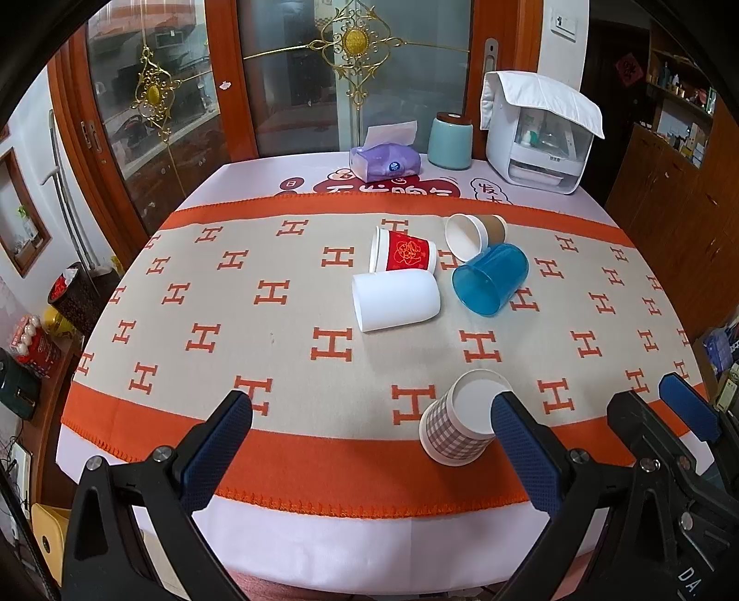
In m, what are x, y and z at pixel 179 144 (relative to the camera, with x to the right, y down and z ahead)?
(-1.177, -1.061, 1.250)

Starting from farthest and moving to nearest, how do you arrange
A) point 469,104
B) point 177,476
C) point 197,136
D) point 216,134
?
point 216,134
point 197,136
point 469,104
point 177,476

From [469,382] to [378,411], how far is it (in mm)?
107

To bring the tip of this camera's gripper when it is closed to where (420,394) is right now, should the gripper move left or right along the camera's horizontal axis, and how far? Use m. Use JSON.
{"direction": "right", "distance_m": 0.054}

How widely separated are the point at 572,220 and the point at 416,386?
55.7cm

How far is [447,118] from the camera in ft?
1.75

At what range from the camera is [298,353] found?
31.3 centimetres

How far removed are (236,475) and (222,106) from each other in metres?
0.85

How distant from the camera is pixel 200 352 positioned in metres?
0.31

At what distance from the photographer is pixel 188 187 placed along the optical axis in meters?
1.43

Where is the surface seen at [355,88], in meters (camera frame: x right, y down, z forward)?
(-0.032, -0.597, 0.579)

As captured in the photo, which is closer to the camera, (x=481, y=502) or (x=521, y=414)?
(x=521, y=414)

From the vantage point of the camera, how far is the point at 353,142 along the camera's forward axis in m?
0.71

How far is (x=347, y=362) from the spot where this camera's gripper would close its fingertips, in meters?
0.18

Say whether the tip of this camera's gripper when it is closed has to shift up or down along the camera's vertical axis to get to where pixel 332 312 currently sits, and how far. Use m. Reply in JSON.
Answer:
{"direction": "up", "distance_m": 0.036}

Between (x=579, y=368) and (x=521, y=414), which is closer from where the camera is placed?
(x=521, y=414)

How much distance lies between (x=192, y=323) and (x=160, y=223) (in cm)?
131.0

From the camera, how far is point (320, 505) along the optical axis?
0.21 meters

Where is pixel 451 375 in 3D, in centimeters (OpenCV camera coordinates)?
(9.0, 6.6, 29.4)

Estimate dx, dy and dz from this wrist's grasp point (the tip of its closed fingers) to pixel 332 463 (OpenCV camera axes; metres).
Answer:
(-0.033, 0.104, 0.108)

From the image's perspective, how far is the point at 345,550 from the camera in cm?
18.6

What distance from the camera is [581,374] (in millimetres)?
283

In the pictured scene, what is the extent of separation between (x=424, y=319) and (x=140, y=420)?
0.37 metres

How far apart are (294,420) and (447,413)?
0.15 metres

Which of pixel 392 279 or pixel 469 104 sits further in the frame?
pixel 469 104

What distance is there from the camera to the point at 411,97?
600mm

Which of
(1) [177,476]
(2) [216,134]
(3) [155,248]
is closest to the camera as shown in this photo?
(1) [177,476]
